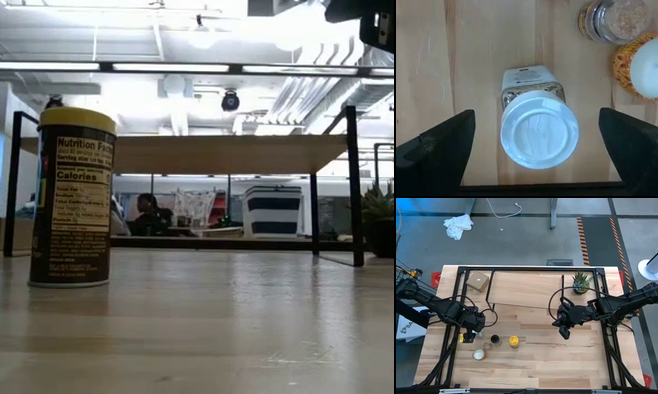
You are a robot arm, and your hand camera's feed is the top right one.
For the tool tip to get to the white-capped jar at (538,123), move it 0.002 metres to the right, 0.006 metres down and 0.003 metres forward.
